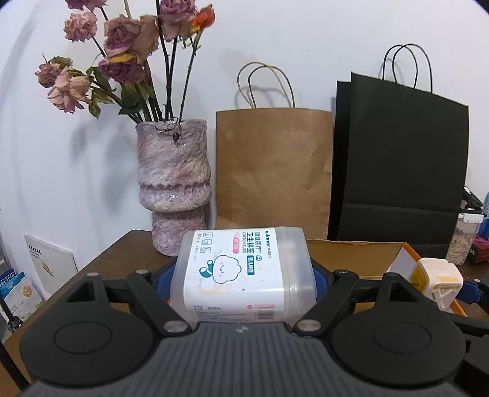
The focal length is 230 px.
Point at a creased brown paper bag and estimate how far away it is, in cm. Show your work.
Position in the image: (273, 174)
Edges: (216, 149), (332, 152)
Size in pixels = sqrt((332 - 216)**2 + (152 - 149)**2) = 116 px
Physical size ~ 20.6 cm
Distance from the camera = focal length * physical size / size in pixels = 230 * 20.6 / 116 = 40.8 cm
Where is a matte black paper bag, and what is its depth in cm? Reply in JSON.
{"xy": [397, 165], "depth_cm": 29.4}
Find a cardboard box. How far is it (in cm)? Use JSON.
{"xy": [408, 255], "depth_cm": 28.7}
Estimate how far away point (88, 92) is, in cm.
27.9
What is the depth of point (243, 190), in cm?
40.0
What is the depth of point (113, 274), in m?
0.335
